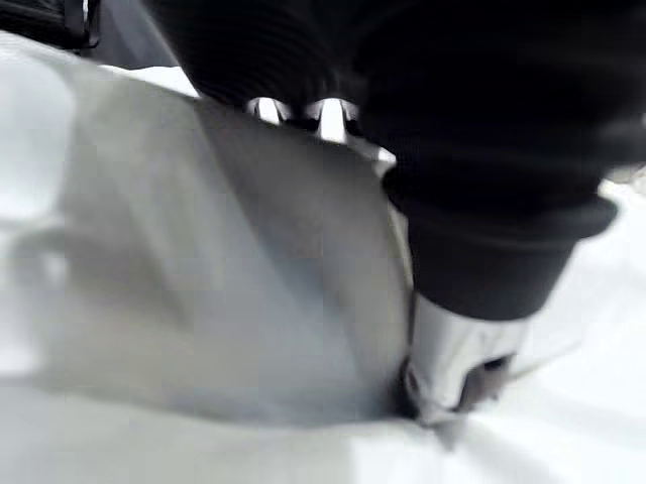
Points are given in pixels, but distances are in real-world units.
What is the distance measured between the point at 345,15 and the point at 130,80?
4.5 centimetres

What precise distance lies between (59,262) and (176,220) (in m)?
0.038

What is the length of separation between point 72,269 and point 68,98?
55 millimetres

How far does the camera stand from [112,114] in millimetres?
101

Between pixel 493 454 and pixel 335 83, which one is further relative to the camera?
pixel 493 454

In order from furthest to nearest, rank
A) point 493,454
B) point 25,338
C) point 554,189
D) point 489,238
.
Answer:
1. point 493,454
2. point 25,338
3. point 554,189
4. point 489,238

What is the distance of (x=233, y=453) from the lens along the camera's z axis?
0.099 m

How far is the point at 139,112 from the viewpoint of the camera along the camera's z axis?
4.04 inches

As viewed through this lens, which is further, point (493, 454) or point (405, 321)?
point (493, 454)

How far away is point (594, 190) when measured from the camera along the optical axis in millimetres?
66

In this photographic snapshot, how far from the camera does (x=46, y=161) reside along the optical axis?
0.318 ft

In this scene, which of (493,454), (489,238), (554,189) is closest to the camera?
(489,238)

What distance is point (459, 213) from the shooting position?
0.038 metres

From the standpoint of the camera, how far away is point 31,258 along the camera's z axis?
0.095 meters

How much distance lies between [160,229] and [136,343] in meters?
0.038

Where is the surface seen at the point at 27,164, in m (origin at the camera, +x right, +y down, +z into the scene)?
(-0.095, -0.027, 0.095)

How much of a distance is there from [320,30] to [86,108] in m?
0.085

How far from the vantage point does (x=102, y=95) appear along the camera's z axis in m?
0.099

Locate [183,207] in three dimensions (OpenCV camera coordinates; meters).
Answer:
(-0.051, -0.015, 0.104)

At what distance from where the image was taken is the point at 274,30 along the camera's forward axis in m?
0.065

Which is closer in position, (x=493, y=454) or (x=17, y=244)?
(x=17, y=244)

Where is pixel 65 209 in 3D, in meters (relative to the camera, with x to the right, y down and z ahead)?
(-0.086, -0.014, 0.099)

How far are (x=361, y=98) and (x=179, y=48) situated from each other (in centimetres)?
5.7
